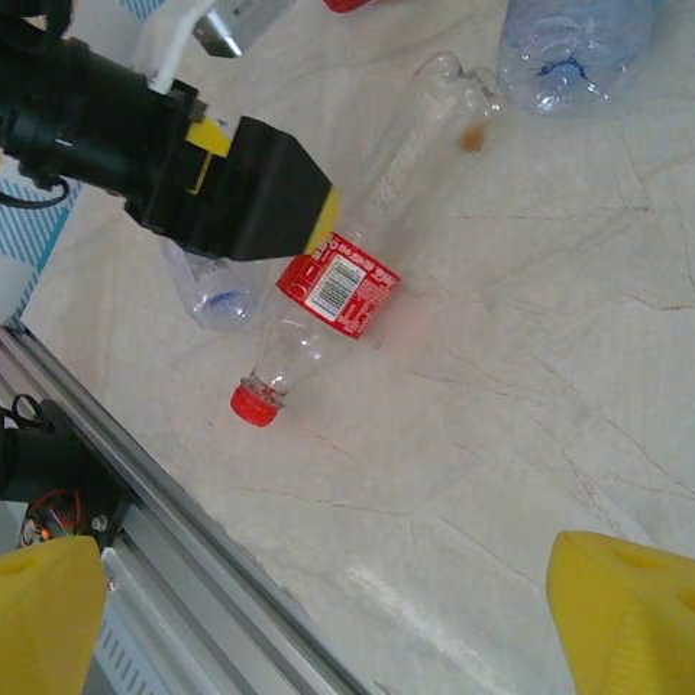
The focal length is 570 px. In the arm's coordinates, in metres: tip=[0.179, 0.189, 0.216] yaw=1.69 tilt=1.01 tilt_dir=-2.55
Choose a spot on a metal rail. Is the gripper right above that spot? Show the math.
Metal rail: pixel (149, 537)
Going straight down, the gripper lands at: (599, 574)
Error right in the picture ~ -0.318 m
Error up in the picture ~ 0.032 m
Picture right, in the arm's axes = (cos(yaw), sin(yaw)) = (cos(1.69), sin(1.69)) = (-0.119, 0.993)
Picture up, in the arm's axes = (-sin(yaw), cos(yaw)) = (-0.993, -0.119)
Move = error right * picture right + error up * picture up = -0.318 * (-0.119, 0.993) + 0.032 * (-0.993, -0.119) = (0.006, -0.320) m
New position = tip + move = (0.179, 0.189) + (0.006, -0.320) = (0.185, -0.131) m
Length of the move = sqrt(0.006**2 + (-0.320)**2) = 0.320 m
Lined up (within 0.02 m)? 0.320 >= 0.02, so no
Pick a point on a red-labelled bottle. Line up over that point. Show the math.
Red-labelled bottle: pixel (339, 284)
Going straight down, the gripper lands at: (599, 574)
Error right in the picture ~ -0.096 m
Error up in the picture ~ 0.152 m
Picture right, in the arm's axes = (cos(yaw), sin(yaw)) = (cos(1.69), sin(1.69)) = (-0.119, 0.993)
Picture up, in the arm's axes = (-sin(yaw), cos(yaw)) = (-0.993, -0.119)
Move = error right * picture right + error up * picture up = -0.096 * (-0.119, 0.993) + 0.152 * (-0.993, -0.119) = (-0.140, -0.113) m
New position = tip + move = (0.179, 0.189) + (-0.140, -0.113) = (0.039, 0.076) m
Length of the move = sqrt((-0.140)**2 + (-0.113)**2) = 0.180 m
Lined up to begin with (within 0.02 m)? 0.180 >= 0.02, so no
